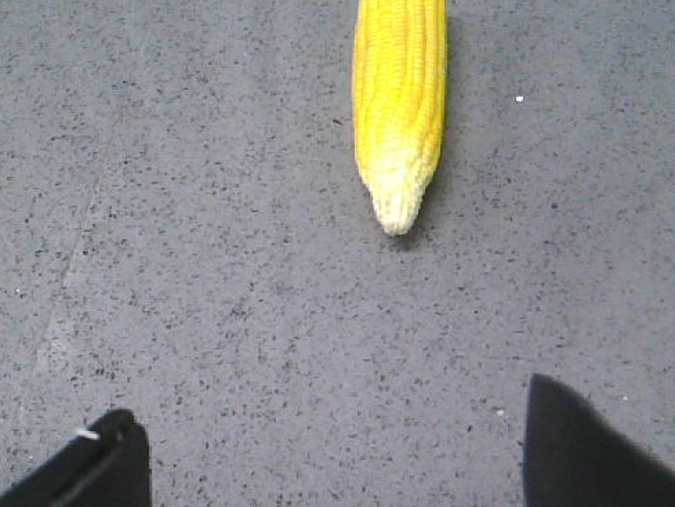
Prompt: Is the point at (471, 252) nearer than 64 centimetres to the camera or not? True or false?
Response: true

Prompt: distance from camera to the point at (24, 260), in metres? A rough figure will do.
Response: Around 0.32 metres.

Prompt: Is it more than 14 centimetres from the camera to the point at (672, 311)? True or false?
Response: true

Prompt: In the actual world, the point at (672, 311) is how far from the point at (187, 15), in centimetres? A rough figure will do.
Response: Somewhere around 33 centimetres.

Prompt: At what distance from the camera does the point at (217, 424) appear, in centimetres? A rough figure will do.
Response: 28 centimetres from the camera.

